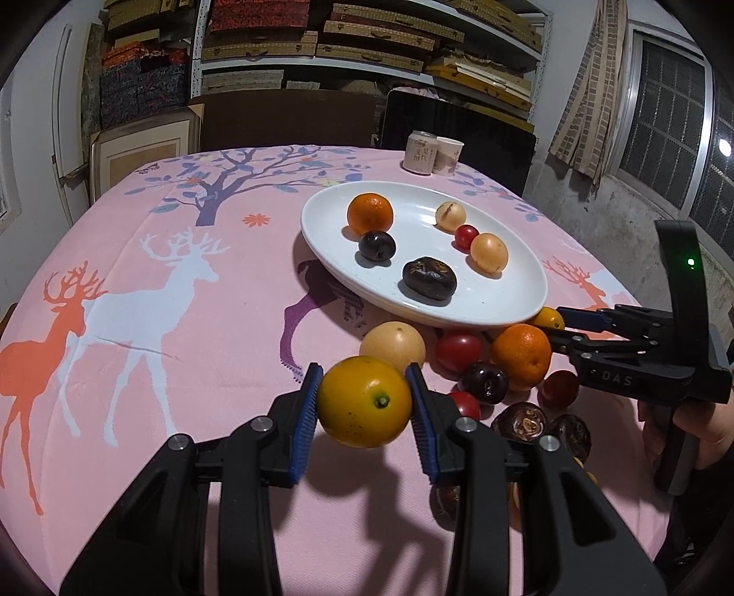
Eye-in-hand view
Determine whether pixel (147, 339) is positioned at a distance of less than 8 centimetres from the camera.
nope
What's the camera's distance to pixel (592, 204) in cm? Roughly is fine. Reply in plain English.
Measured from the camera, pixel (592, 204) is 111 centimetres away.
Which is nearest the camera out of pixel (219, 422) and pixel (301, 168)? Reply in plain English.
Of pixel (219, 422) and pixel (301, 168), the camera is closer to pixel (219, 422).
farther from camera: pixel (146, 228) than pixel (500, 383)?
yep
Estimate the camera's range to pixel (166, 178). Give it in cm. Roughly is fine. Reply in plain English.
Pixel (166, 178) sits 38 centimetres from the camera.
